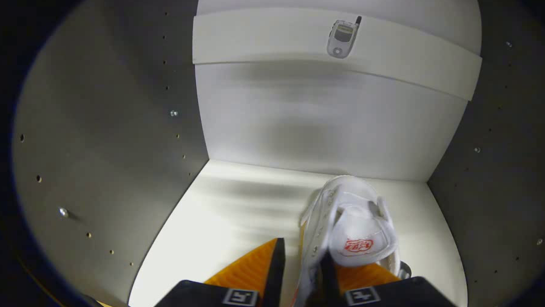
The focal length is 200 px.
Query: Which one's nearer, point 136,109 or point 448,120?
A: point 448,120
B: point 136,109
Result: B: point 136,109
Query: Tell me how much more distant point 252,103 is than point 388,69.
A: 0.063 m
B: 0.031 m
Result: A: 0.063 m
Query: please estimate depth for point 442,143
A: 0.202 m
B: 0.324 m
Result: A: 0.202 m
